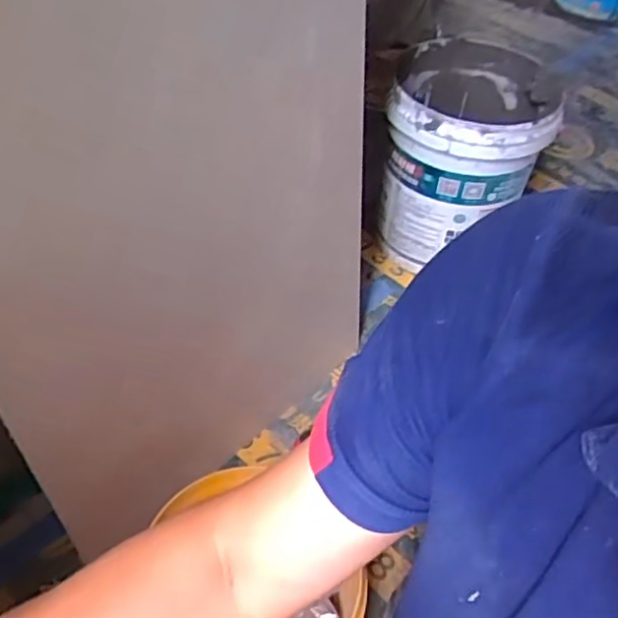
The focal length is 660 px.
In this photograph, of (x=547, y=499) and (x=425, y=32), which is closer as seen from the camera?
(x=547, y=499)

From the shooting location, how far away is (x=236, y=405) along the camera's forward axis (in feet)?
3.728

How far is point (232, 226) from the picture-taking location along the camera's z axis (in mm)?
981

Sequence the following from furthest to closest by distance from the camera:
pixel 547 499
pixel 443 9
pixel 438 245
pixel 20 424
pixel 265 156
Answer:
pixel 443 9, pixel 438 245, pixel 265 156, pixel 20 424, pixel 547 499

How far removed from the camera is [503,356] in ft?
0.883

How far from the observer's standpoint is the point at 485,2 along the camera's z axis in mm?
2472

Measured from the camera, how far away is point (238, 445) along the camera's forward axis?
114.1 centimetres

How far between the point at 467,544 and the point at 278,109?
0.693 m

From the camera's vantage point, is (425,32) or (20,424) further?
(425,32)

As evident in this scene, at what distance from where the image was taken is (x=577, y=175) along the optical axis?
1693 mm

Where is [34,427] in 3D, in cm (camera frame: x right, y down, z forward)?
(-32.7, 14.1, 79.1)

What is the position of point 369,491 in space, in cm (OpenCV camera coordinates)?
(3.1, 9.2, 33.5)

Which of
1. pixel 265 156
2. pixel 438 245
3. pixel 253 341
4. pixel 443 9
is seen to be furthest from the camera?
pixel 443 9

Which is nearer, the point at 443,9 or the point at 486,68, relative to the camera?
the point at 486,68

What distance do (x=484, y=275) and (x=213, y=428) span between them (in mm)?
879

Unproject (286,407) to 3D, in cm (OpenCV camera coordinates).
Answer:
(-4.0, 17.7, 118.9)

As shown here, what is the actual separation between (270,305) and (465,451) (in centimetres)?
84.2

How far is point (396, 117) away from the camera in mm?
1185

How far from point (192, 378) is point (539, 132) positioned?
0.715 m

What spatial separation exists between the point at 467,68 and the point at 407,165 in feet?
0.979

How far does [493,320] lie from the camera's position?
0.282 metres

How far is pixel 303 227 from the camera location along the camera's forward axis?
3.456 feet

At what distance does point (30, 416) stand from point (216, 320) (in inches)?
13.68
